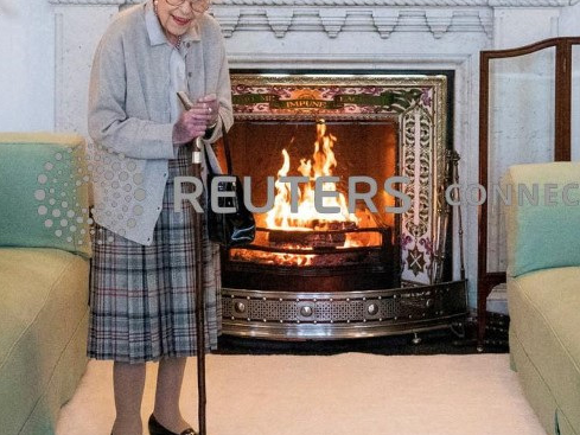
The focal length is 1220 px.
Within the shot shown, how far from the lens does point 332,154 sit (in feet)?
16.0

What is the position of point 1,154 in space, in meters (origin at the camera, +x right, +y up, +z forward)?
(-0.92, 0.20, 3.88)

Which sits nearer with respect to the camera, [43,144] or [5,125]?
[43,144]

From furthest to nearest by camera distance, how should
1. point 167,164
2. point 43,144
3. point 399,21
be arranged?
point 399,21 > point 43,144 > point 167,164

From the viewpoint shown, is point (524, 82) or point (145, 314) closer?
point (145, 314)

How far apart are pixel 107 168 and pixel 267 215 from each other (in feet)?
6.57

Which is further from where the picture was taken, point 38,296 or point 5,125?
point 5,125

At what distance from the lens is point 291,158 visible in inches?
193

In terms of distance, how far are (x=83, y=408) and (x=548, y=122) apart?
2145mm

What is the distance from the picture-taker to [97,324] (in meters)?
3.01

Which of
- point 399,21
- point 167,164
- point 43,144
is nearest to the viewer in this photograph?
point 167,164

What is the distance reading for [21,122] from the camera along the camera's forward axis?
471cm

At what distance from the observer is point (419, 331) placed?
176 inches

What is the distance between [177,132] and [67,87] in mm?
1863

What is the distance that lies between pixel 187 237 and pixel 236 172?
6.49 ft

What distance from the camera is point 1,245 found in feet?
12.6

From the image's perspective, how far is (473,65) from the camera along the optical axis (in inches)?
186

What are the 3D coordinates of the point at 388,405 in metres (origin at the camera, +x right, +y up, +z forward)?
(0.30, -0.57, 3.66)

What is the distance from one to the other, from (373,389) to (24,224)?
1.21 meters

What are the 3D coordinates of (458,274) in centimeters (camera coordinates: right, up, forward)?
(67, -23, 481)

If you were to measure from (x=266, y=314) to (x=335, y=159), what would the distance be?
2.67 ft

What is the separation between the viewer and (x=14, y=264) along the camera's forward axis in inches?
139

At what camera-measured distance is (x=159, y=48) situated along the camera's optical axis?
2.96m
